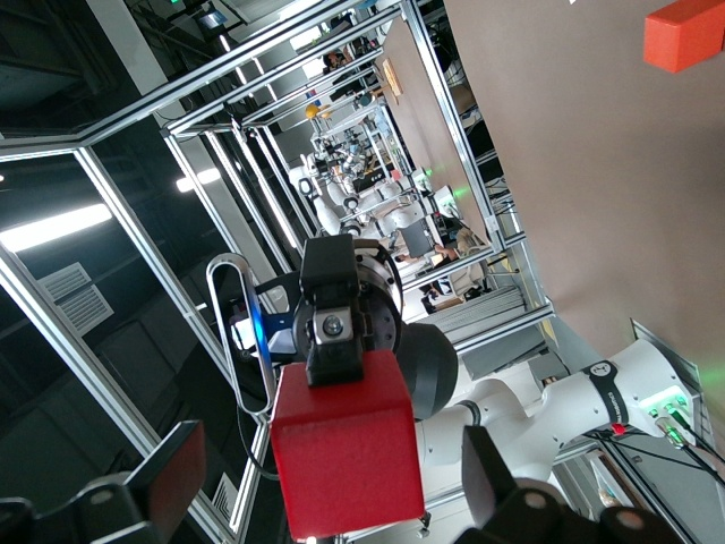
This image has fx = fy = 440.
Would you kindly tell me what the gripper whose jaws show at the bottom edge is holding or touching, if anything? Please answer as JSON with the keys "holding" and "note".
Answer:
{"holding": null, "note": "The jaws are open and do not appear to be gripping or touching anything."}
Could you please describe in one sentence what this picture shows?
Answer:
The picture shows a sideways view of a robotics workspace with white robot arms, metal framing and a tan work surface, with a red block in the centre in front of black robot hardware.
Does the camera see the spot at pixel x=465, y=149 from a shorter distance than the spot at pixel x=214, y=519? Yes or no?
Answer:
no
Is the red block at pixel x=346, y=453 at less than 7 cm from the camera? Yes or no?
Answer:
no
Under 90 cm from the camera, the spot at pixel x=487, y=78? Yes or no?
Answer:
no
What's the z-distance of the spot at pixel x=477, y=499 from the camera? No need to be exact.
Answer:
approx. 13 cm
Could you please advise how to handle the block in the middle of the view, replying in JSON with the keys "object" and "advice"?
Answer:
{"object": "red block in the middle", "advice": "Approach slowly, close the jaws evenly on opposite flat sides, and avoid bumping the black robot parts right behind it."}
